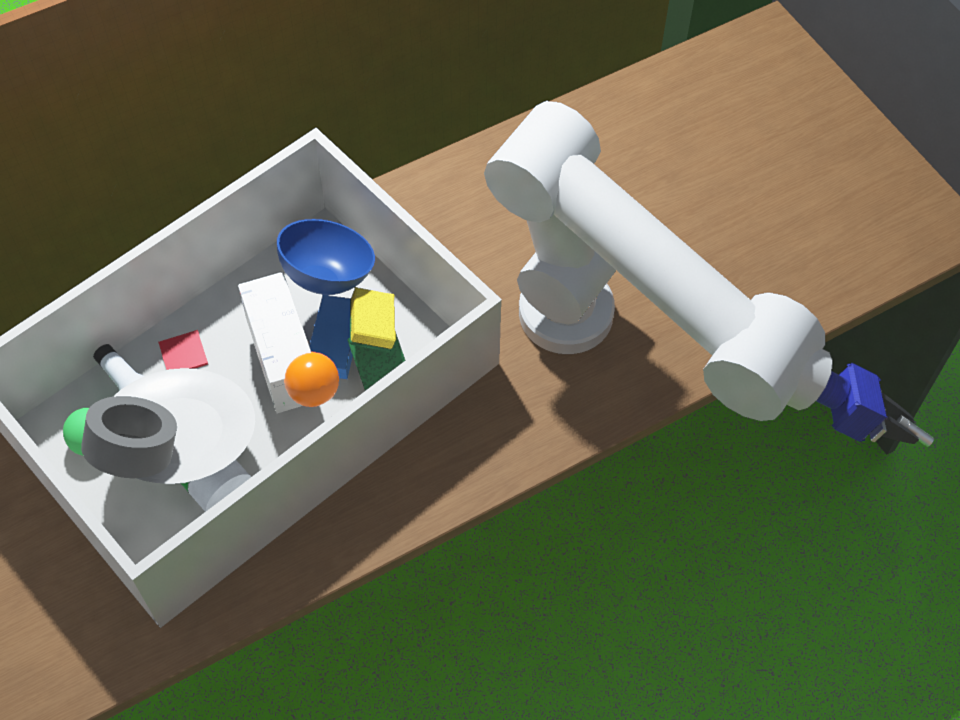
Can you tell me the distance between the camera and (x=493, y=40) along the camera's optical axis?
8.401 ft

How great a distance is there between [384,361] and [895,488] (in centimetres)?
124.1

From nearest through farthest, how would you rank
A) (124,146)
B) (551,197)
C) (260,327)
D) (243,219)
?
(551,197)
(260,327)
(243,219)
(124,146)

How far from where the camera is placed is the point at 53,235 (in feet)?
7.734

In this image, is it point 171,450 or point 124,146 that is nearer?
point 171,450

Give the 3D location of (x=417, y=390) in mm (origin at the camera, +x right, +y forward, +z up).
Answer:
(-85, 1864, -41)

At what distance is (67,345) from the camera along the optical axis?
6.288ft

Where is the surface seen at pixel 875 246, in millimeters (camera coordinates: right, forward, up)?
(606, 2112, 174)

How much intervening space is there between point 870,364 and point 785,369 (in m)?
1.071

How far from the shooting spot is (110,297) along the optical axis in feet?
6.273

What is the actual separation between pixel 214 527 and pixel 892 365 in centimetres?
140.1

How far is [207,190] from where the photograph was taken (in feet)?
8.115

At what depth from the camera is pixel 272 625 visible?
1.805 metres

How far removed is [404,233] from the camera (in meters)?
1.949

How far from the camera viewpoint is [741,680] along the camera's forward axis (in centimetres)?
249.4

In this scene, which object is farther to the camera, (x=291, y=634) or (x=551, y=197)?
(x=291, y=634)

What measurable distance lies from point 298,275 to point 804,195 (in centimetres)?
82.1
